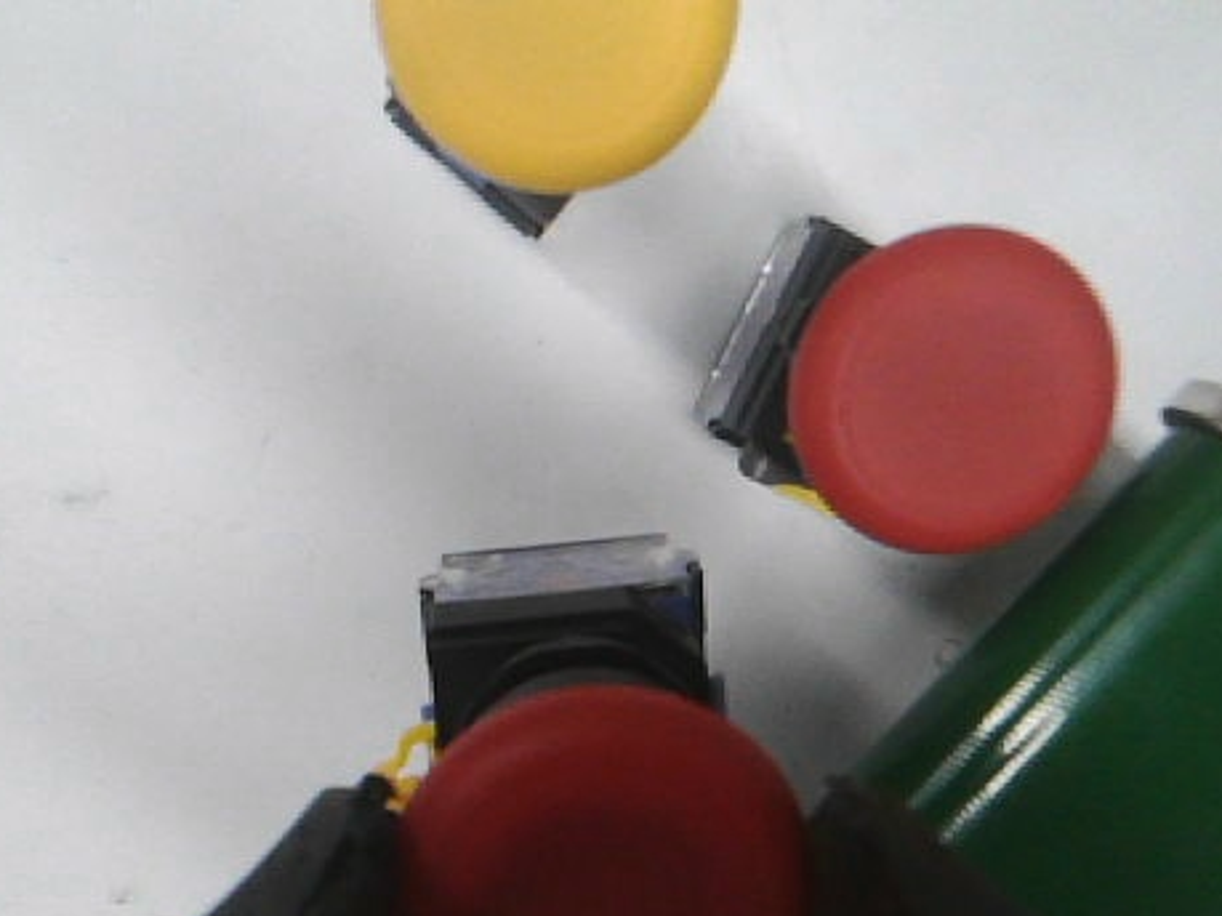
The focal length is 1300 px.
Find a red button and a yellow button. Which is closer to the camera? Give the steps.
Red button: at (605, 840), depth ≈ 11.8 cm
Yellow button: at (557, 94), depth ≈ 14.1 cm
Comparison: 11.8 < 14.1
Answer: red button
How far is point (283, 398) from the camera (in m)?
0.221
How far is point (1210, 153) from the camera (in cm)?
22.4
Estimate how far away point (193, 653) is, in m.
0.230
